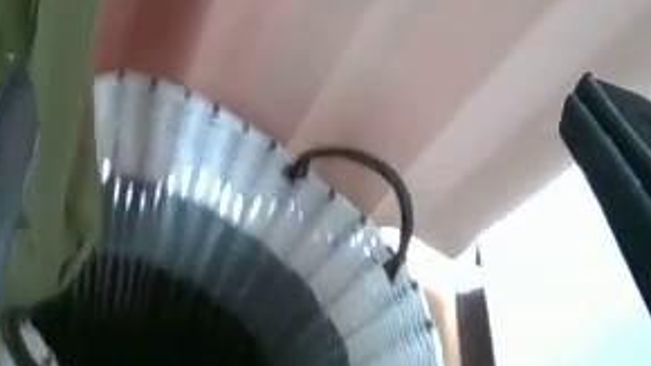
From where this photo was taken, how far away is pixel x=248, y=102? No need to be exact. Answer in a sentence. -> The depth of pixel x=248, y=102 is 100 cm.
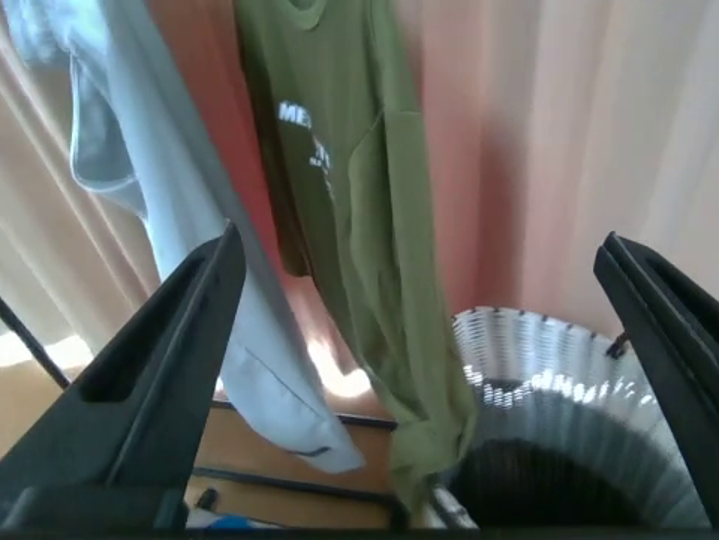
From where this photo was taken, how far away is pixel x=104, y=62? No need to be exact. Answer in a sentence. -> The depth of pixel x=104, y=62 is 36 cm.
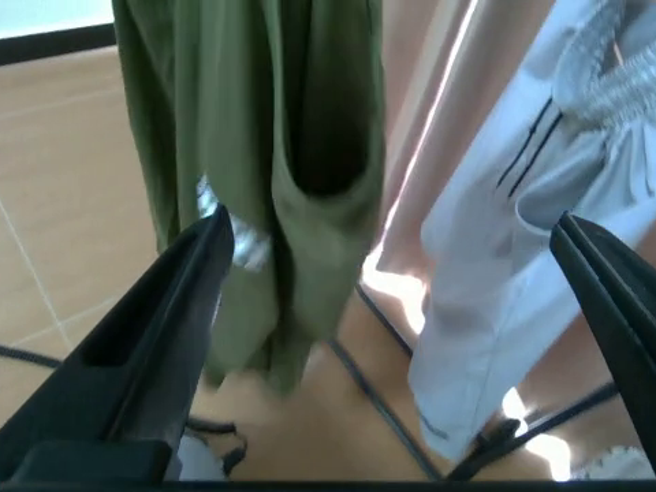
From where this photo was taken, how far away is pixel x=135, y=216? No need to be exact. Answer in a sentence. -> The depth of pixel x=135, y=216 is 134 cm.
